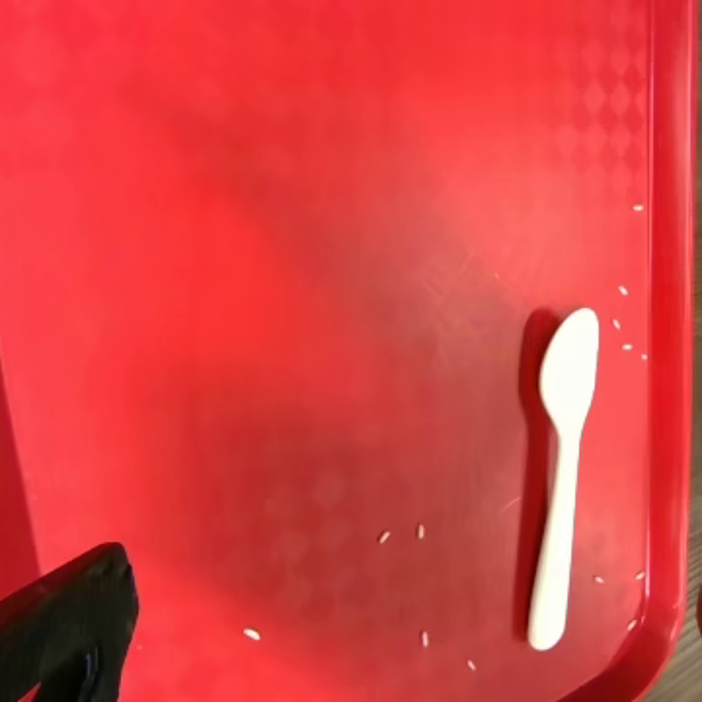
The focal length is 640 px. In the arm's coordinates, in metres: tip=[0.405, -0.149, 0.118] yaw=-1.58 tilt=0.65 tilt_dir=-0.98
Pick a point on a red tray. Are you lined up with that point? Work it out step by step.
Red tray: at (264, 211)
Going straight down, the gripper lands at: (210, 418)
Error right in the image ≈ 0.017 m
Error up in the image ≈ 0.066 m
Image right, in the arm's axes = (cos(yaw), sin(yaw)) = (cos(-1.58), sin(-1.58)) = (-0.009, -1.000)
Image up, in the arm's axes = (-sin(yaw), cos(yaw)) = (1.000, -0.009)
Move = error right * image right + error up * image up = 0.017 * (-0.009, -1.000) + 0.066 * (1.000, -0.009) = (0.066, -0.018) m
New position = tip + move = (0.405, -0.149) + (0.066, -0.018) = (0.471, -0.167) m
Distance to move = sqrt(0.066^2 + (-0.018)^2) = 0.068 m
Lined up (within 0.02 m)? 0.068 >= 0.02, so no
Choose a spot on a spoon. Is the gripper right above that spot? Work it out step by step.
Spoon: at (568, 371)
Going straight down, the gripper lands at: (210, 418)
Error right in the image ≈ 0.149 m
Error up in the image ≈ 0.007 m
Image right, in the arm's axes = (cos(yaw), sin(yaw)) = (cos(-1.58), sin(-1.58)) = (-0.009, -1.000)
Image up, in the arm's axes = (-sin(yaw), cos(yaw)) = (1.000, -0.009)
Move = error right * image right + error up * image up = 0.149 * (-0.009, -1.000) + 0.007 * (1.000, -0.009) = (0.006, -0.149) m
New position = tip + move = (0.405, -0.149) + (0.006, -0.149) = (0.411, -0.298) m
Distance to move = sqrt(0.006^2 + (-0.149)^2) = 0.149 m
Lined up (within 0.02 m)? 0.149 >= 0.02, so no
